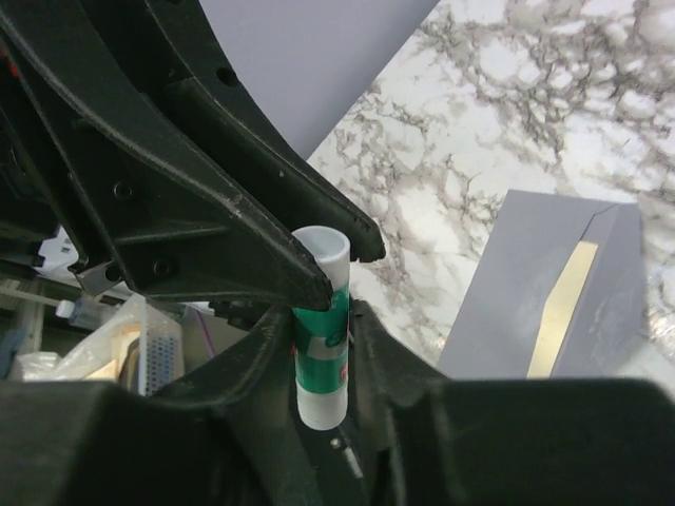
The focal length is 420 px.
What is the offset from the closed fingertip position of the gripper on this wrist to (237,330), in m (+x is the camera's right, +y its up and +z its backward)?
(-0.166, -0.107, -0.547)

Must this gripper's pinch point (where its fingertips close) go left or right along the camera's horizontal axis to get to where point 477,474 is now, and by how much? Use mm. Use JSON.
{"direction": "right", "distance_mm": 16}

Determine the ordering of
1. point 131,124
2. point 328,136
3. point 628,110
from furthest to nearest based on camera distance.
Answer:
point 328,136, point 628,110, point 131,124

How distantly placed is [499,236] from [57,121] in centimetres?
41.8

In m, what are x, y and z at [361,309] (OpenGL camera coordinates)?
(0.007, -0.018, -0.136)

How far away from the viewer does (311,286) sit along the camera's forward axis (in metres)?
0.11

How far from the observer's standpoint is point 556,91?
1.522 ft

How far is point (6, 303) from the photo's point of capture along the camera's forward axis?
8.316ft

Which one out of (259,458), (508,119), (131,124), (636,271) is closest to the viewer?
(259,458)

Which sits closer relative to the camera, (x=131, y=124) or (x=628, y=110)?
(x=131, y=124)

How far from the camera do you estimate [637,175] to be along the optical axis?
0.38m

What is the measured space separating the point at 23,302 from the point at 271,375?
305.8cm

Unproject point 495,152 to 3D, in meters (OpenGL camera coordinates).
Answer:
(0.184, 0.122, -0.490)

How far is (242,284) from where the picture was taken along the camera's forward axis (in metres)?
0.14

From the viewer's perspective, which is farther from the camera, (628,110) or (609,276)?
(628,110)

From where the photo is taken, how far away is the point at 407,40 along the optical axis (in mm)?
673

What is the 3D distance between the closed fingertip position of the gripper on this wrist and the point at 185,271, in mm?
51

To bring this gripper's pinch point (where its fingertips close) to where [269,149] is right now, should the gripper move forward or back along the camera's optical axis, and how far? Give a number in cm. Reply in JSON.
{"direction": "back", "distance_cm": 2.2}

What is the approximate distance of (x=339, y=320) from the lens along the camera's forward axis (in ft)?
0.45

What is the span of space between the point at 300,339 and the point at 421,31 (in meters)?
0.66

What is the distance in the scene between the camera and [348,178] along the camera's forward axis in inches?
25.64

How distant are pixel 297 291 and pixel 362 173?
0.54 m

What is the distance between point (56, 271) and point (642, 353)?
56.3 cm

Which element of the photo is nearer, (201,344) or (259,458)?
(259,458)

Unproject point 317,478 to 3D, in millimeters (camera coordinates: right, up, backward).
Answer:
(-27, -266, -490)

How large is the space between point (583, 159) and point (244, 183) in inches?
15.94

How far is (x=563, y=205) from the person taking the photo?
0.41 metres
